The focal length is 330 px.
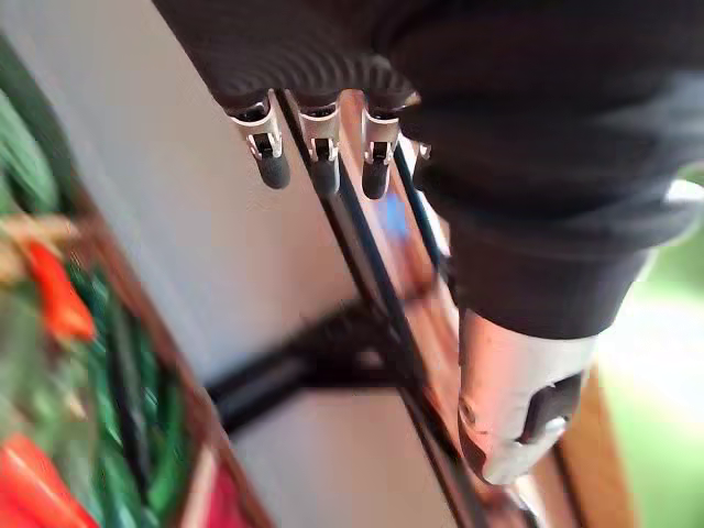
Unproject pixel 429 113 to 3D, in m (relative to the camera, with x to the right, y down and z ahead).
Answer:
(0.011, -0.026, 0.055)

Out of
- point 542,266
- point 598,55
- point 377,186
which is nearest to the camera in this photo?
point 598,55

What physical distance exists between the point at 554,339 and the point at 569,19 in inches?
2.13

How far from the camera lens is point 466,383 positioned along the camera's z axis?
8.6cm

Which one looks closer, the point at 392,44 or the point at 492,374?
the point at 392,44

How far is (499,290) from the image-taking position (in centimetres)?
6.6

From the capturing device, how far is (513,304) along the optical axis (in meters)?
0.07

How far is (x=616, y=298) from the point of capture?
63 mm

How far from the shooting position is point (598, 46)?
38 millimetres

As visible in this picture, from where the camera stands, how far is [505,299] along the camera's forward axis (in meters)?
0.07

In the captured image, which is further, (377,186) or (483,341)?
(377,186)

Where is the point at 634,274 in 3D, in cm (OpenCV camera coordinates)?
(4.9, 0.0, 6.0)

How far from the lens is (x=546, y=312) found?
0.212 ft

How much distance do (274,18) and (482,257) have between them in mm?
58

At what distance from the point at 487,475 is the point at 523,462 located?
0.43 inches

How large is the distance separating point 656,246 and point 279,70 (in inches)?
3.18

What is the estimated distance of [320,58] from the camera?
68 mm

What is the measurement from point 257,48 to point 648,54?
6.6 centimetres

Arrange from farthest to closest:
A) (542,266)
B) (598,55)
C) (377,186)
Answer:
1. (377,186)
2. (542,266)
3. (598,55)

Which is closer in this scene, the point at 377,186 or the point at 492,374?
the point at 492,374

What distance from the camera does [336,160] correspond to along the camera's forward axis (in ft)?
0.58

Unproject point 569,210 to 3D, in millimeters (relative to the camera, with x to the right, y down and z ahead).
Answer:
(32, -10, 52)

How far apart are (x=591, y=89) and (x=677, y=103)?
0.037 ft
